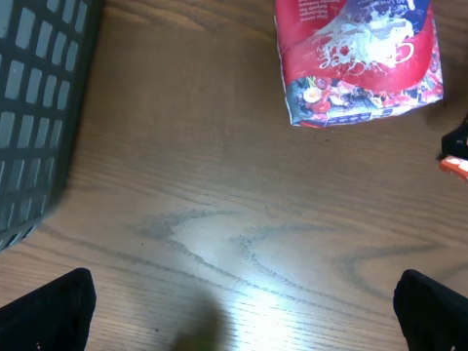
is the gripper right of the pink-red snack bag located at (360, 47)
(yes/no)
no

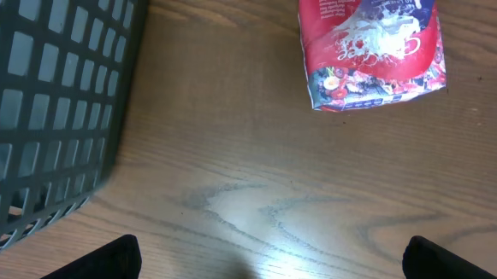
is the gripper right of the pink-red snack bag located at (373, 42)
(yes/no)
no

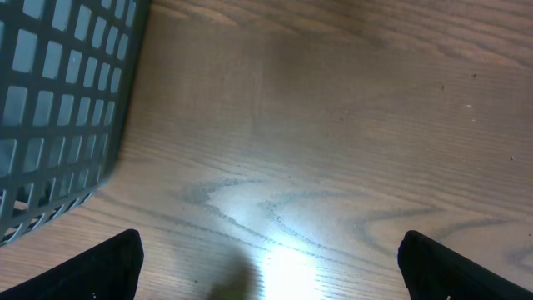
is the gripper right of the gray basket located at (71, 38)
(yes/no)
yes

